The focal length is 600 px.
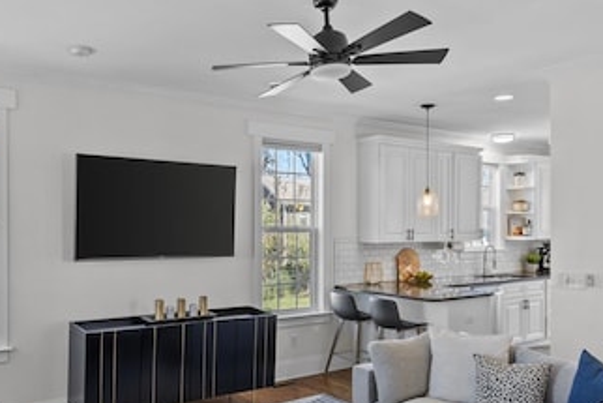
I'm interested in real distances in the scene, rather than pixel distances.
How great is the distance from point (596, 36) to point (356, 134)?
108 inches

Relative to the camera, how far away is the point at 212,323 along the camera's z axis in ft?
14.9

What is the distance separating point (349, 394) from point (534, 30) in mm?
3266

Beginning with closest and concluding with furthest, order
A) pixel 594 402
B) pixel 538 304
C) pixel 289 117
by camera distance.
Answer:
pixel 594 402 → pixel 289 117 → pixel 538 304

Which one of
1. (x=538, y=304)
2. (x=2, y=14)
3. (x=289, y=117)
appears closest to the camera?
(x=2, y=14)

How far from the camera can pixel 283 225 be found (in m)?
5.73

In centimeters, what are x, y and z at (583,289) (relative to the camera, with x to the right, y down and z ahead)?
(202, 64, 437)

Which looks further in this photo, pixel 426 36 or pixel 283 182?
pixel 283 182

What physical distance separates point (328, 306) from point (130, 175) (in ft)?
7.98

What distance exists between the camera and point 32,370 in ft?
13.9

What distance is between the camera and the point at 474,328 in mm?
5701

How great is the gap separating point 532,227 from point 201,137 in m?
4.92

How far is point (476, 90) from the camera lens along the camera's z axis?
5.14 meters

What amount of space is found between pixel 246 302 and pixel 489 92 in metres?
2.79

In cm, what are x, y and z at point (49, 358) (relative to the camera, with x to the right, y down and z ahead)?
(-188, 118, 433)

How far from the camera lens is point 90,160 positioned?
14.7 ft

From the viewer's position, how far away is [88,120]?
15.0 feet

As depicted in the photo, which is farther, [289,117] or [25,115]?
[289,117]

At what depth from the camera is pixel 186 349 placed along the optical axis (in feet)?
14.5

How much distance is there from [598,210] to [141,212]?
3400 mm

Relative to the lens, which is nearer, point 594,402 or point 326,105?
point 594,402

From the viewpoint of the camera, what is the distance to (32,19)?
3.32 metres

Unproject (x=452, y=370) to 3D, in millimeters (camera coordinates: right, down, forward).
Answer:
(882, 996, 3514)
